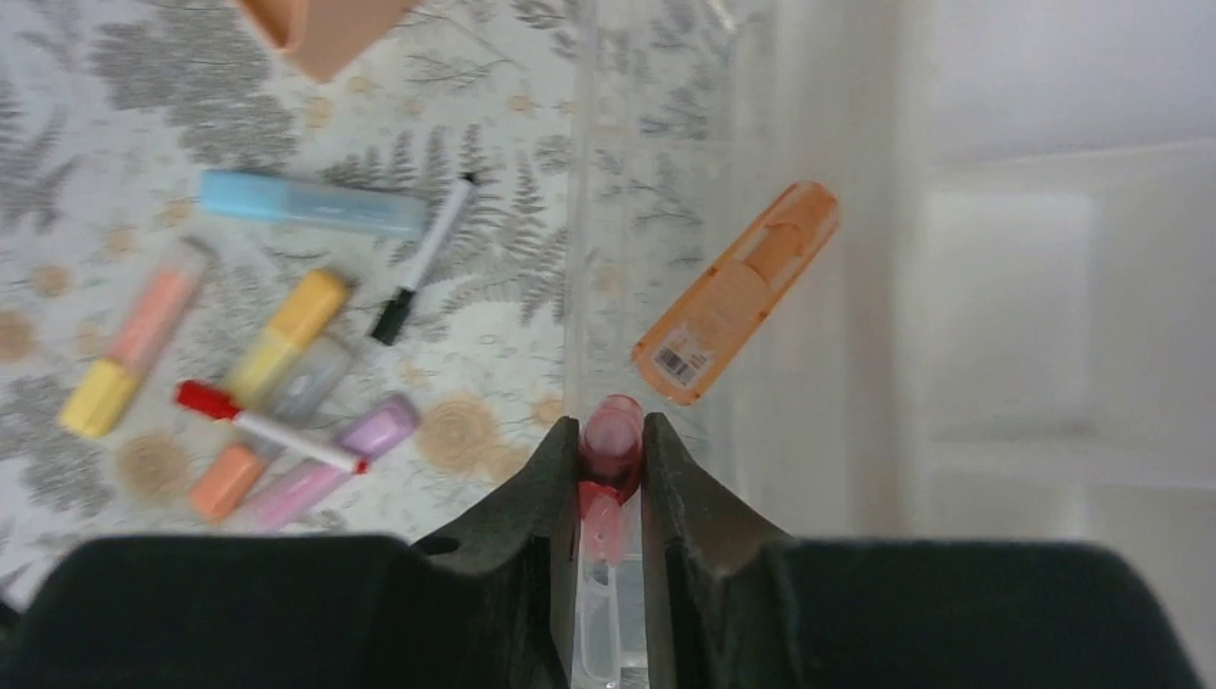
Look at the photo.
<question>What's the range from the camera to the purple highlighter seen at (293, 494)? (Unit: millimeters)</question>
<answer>336 millimeters.</answer>
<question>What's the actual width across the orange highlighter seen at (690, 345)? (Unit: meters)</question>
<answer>0.024 meters.</answer>
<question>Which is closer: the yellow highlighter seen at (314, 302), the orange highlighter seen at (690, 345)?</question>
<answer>The orange highlighter.</answer>
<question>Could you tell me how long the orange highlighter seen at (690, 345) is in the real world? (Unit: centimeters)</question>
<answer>8.5 centimeters.</answer>
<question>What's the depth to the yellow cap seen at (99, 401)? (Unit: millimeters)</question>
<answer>326 millimeters.</answer>
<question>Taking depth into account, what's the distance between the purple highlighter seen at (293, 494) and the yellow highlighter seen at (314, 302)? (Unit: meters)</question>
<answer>0.106 meters.</answer>
